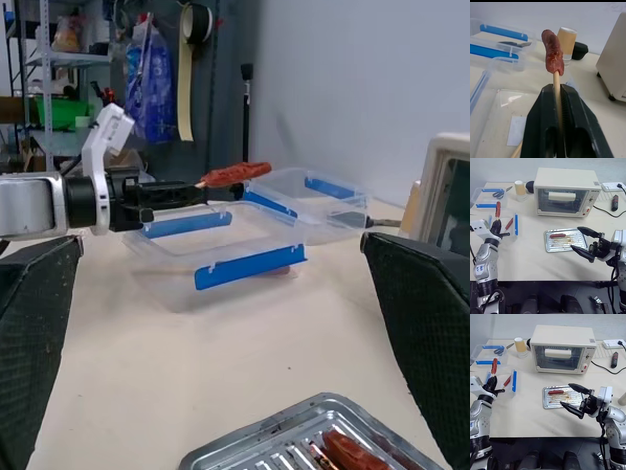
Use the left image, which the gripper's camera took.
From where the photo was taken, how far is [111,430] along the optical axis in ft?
0.842

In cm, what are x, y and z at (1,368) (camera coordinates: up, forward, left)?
(-2.0, 5.9, 3.5)

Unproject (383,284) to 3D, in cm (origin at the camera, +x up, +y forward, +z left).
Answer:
(-1.1, 9.5, -3.3)

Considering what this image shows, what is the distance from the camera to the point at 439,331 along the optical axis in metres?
0.073

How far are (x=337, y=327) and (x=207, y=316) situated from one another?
0.125 metres

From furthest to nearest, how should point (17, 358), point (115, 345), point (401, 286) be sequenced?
point (115, 345) > point (401, 286) > point (17, 358)

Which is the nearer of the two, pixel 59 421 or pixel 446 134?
pixel 59 421

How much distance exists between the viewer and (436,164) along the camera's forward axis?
374mm

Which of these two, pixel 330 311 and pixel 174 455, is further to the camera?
pixel 330 311

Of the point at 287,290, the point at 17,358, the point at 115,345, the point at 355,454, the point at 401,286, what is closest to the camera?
the point at 17,358

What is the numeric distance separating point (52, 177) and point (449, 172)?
34.2 cm

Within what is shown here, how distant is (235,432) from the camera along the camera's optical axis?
0.249 meters

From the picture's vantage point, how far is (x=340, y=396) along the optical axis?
11.11 inches

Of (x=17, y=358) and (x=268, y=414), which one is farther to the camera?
(x=268, y=414)

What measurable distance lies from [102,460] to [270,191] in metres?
0.459

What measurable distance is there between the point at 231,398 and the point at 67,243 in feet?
0.762

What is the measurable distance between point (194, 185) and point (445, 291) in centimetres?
35.4

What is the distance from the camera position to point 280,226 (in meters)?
0.599

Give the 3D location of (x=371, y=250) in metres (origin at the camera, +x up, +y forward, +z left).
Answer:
(-0.004, 0.102, -0.032)

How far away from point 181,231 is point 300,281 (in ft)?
0.515

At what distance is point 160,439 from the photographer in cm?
25.3

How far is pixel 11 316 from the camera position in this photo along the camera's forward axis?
6.3 centimetres

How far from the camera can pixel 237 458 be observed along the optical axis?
0.235 meters
